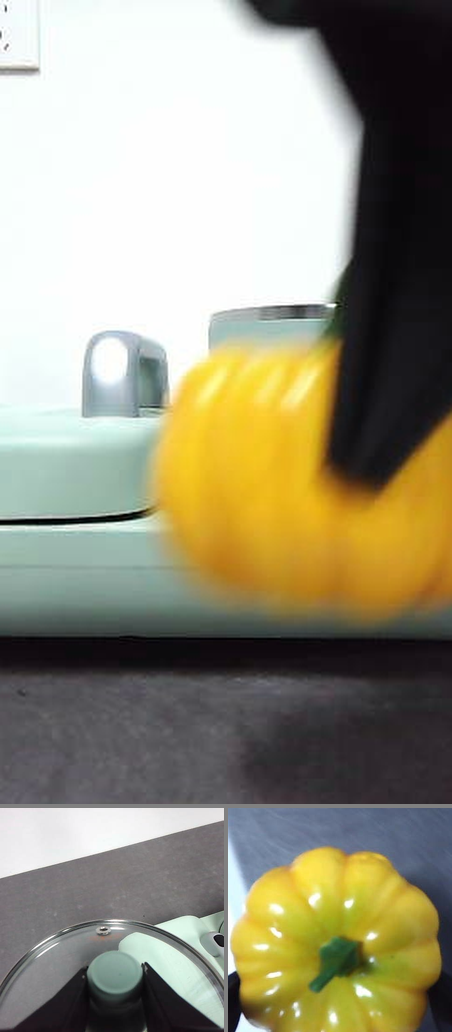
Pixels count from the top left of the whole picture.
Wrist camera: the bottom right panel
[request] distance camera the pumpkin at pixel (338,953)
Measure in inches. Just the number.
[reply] 4
